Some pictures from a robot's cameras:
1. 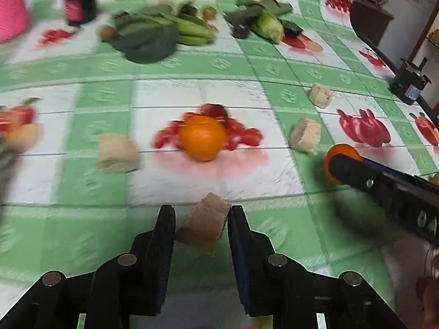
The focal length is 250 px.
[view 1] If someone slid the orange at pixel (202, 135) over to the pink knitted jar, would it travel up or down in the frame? Up.
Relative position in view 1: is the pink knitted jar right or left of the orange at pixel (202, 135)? Left.
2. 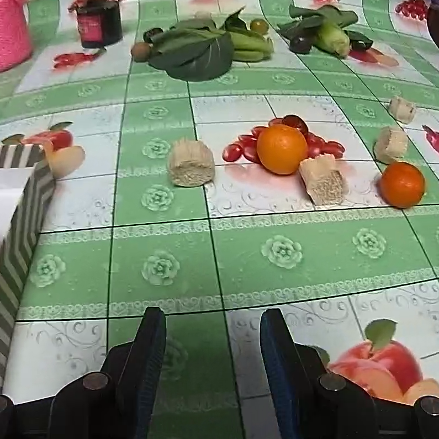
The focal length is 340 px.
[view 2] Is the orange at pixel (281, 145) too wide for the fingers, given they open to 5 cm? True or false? False.
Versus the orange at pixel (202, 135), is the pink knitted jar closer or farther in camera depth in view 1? Farther.
